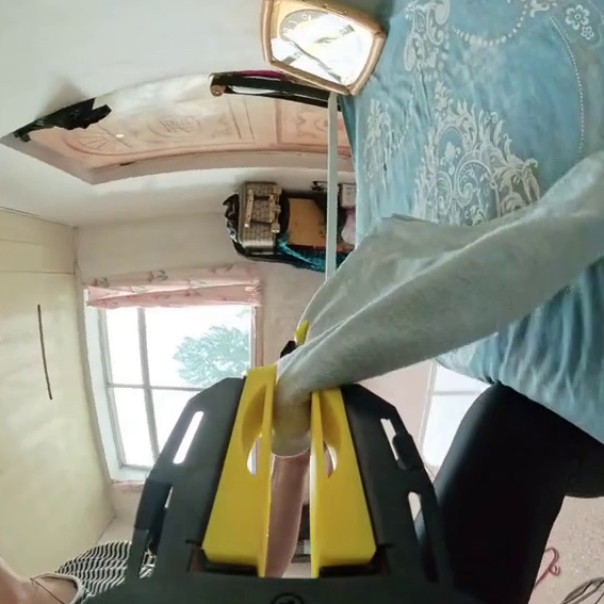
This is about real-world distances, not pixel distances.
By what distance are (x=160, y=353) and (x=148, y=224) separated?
1.550 m

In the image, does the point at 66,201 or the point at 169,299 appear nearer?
the point at 66,201

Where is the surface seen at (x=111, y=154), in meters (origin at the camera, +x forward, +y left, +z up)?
(1.867, 1.351, 1.167)

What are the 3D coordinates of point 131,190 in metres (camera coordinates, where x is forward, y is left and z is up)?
(2.379, 1.465, 1.065)

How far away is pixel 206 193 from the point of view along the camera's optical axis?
8.684 feet

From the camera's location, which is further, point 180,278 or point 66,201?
point 180,278

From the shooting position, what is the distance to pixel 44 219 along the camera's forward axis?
260.7cm

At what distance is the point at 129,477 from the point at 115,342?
2.037 meters

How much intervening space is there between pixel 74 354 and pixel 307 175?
11.070 feet

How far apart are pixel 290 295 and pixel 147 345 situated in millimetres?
1895

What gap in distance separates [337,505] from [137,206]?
3370 mm

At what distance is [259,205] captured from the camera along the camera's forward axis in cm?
238.7

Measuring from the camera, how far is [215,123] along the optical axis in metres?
1.659

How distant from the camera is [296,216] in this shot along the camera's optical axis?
256.6cm

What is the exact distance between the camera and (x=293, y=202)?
8.404ft

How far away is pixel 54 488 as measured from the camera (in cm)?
230.8

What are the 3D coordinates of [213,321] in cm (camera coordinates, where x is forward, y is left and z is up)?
(339.1, 102.2, -19.6)

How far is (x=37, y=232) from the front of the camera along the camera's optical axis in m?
2.528

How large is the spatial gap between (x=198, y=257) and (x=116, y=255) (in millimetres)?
1043

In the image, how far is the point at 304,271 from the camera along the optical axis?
328.8 centimetres
